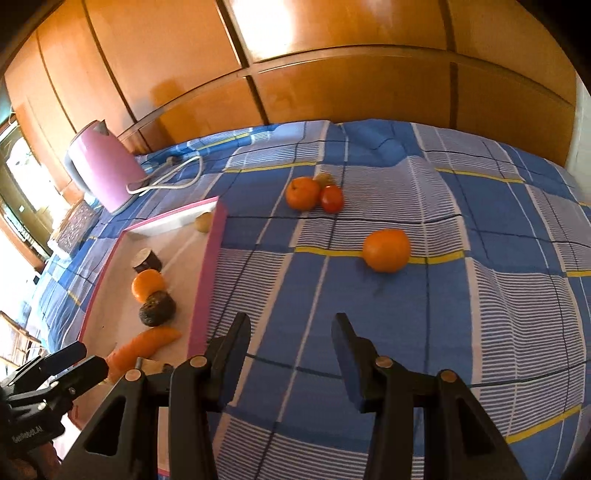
### Suppose a calibration error shifted a marker from the tomato at pixel [331, 195] to the pink appliance at pixel [118, 170]. In which direction is the shift, right or left?
left

### From the camera's view, does putting your hand on the left side of the pink appliance at pixel [118, 170] and pushing move the pink appliance at pixel [118, 170] toward the tomato at pixel [331, 195]?
yes

### Would the pink appliance at pixel [118, 170] lead if the tomato at pixel [331, 195] and the pink appliance at pixel [118, 170] got reeled in toward the camera together?
no

